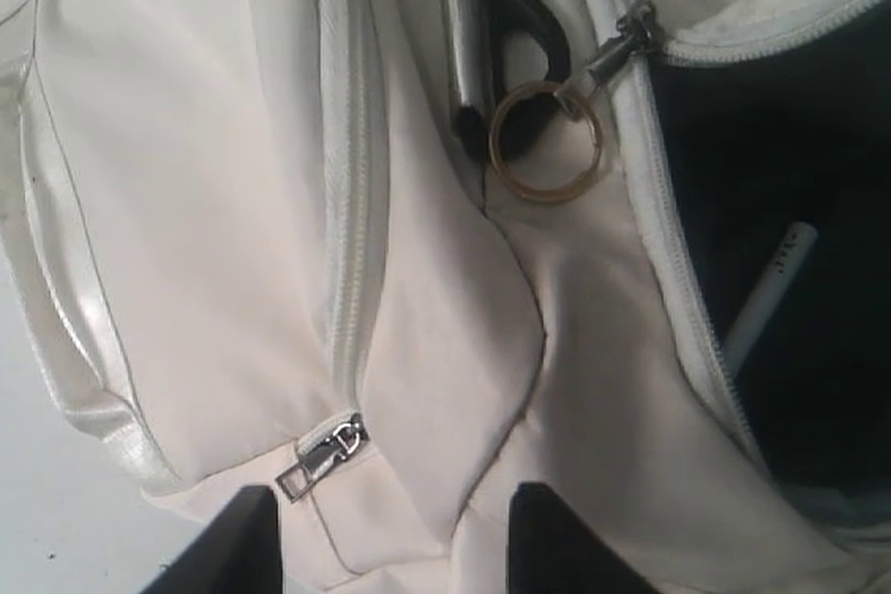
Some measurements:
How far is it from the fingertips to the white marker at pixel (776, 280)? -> It measures 29.8 centimetres.
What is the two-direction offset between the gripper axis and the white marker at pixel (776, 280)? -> It's 17.6 centimetres to the right and 3.1 centimetres down in the gripper's frame.
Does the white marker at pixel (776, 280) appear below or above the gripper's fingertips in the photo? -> The white marker at pixel (776, 280) appears above the gripper's fingertips in the photo.
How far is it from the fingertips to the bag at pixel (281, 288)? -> It measures 15.5 centimetres.
